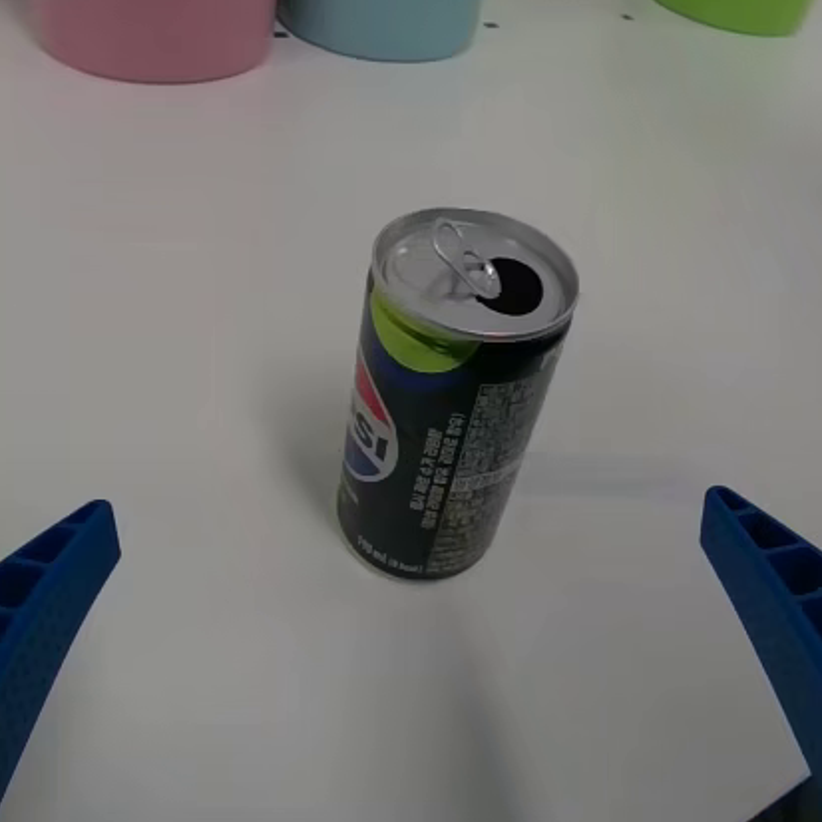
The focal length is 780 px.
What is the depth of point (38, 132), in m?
0.413
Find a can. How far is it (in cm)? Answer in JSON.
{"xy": [458, 347], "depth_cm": 17.9}
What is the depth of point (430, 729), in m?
0.208
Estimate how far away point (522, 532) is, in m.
0.259
